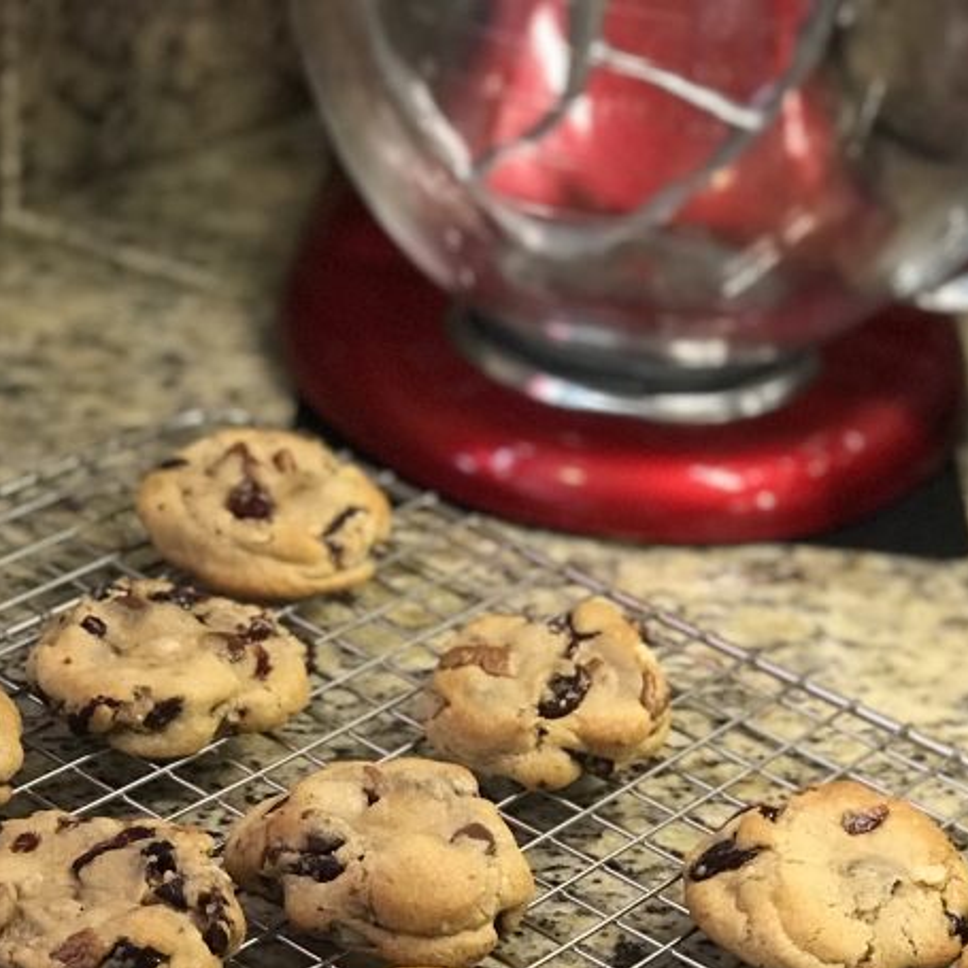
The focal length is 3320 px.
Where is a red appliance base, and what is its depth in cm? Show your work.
Position in the image: (596, 454)
Edges: (290, 358), (935, 466)
Size in the image = sqrt((935 - 290)^2 + (466 - 358)^2) = 654 px
True size ≈ 18.9 cm
Distance from the camera = focal length * true size / size in the image = 3320 * 18.9 / 654 = 95.9 cm
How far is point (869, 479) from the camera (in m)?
0.963
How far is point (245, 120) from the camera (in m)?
1.206
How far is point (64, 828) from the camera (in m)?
0.748
